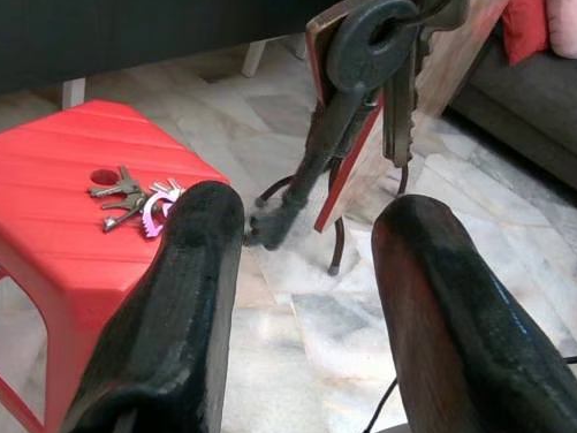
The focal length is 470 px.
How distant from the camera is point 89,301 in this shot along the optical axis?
1.445 ft

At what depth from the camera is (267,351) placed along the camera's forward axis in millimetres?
982

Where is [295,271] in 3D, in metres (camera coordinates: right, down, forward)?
(0.016, 0.135, 1.164)

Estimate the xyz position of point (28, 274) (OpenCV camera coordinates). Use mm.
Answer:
(-253, 57, 446)

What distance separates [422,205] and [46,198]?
0.501 meters

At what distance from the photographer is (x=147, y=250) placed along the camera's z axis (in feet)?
1.625

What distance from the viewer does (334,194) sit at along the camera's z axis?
83.0 centimetres

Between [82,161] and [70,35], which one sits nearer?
[82,161]

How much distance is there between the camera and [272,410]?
0.899 meters

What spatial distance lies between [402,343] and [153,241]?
44.8 centimetres

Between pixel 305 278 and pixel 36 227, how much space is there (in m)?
0.766

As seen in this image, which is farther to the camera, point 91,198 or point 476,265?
point 91,198

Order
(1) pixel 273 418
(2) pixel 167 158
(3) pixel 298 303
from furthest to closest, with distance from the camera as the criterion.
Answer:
(3) pixel 298 303, (1) pixel 273 418, (2) pixel 167 158

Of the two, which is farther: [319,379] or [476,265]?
[319,379]

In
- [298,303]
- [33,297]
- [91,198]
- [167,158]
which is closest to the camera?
[33,297]

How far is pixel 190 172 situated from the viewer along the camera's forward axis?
61.0cm

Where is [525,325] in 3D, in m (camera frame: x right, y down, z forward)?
(0.033, 0.015, 0.066)

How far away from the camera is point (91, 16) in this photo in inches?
36.93

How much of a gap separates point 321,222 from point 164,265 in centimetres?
81.4

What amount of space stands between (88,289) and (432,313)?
0.430 m

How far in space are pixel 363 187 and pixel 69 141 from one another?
597 millimetres

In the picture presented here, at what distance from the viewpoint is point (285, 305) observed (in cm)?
108.0

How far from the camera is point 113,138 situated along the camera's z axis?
0.610m
